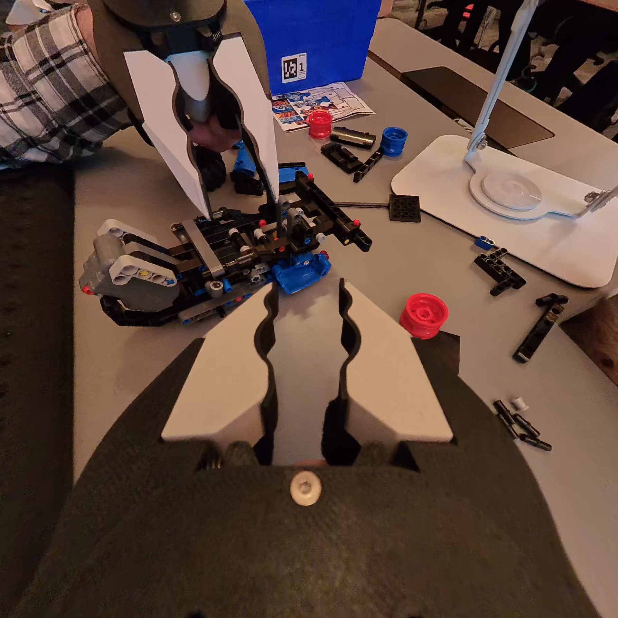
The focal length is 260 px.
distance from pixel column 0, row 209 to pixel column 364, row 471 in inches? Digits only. 14.5
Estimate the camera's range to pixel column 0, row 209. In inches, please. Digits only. 9.4
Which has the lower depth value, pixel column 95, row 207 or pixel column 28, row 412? pixel column 28, row 412
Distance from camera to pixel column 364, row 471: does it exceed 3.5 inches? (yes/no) no
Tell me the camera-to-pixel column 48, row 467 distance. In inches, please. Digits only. 5.8
